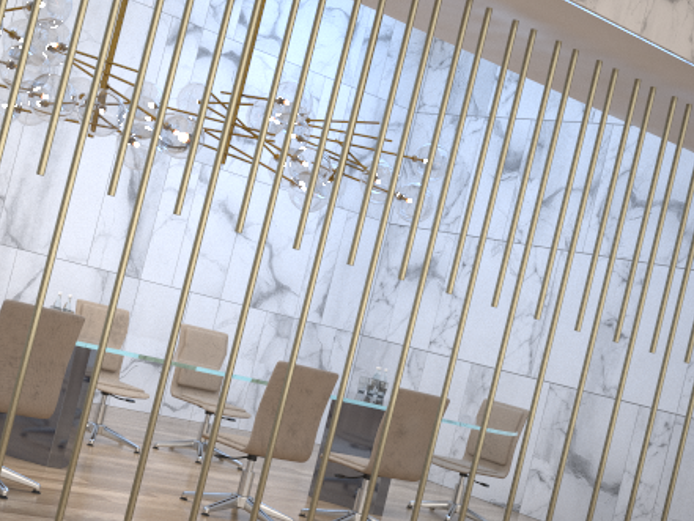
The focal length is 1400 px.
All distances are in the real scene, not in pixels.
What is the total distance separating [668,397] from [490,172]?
3191 mm

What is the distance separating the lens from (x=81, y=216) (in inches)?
502

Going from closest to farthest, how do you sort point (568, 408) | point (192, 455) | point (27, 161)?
point (192, 455)
point (27, 161)
point (568, 408)

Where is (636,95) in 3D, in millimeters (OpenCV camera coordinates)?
(1089, -627, 5439)

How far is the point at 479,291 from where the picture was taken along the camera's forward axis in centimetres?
1422

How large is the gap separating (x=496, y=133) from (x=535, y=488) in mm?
3661

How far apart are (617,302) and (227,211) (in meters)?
3.83

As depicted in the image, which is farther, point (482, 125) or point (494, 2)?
point (482, 125)

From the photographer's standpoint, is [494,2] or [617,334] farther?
[617,334]

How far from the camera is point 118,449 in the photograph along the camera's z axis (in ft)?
33.3

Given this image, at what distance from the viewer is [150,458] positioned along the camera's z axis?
397 inches

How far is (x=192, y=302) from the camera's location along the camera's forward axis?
541 inches

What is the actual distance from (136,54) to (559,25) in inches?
329

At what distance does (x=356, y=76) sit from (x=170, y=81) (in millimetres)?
10842

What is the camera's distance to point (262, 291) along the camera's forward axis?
14.3 meters

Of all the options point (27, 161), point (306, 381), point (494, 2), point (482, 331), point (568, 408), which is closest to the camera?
point (494, 2)

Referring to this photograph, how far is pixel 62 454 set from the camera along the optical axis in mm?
8466

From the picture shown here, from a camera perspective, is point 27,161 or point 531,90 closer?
point 27,161

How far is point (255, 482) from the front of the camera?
1036 cm

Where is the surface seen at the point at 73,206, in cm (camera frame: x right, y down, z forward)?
(-252, -49, 1269)

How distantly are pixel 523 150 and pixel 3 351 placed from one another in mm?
8168

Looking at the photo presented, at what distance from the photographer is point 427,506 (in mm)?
11344

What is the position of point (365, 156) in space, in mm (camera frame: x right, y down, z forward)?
(193, -1109, 14997)
